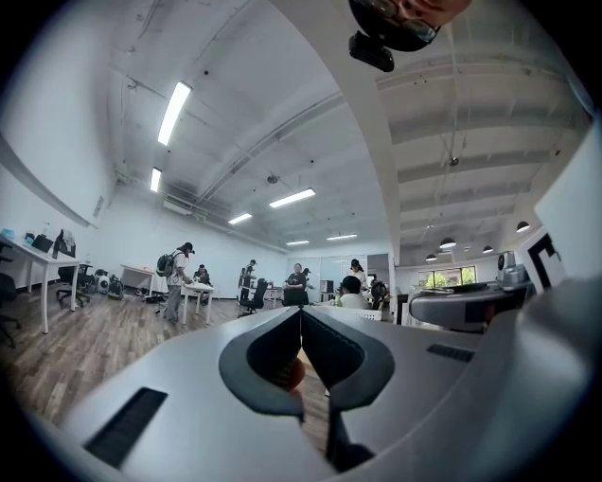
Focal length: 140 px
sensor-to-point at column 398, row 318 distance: 1.12 m.
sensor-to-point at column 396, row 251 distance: 4.17 m.
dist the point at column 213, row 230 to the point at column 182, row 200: 1.72 m.
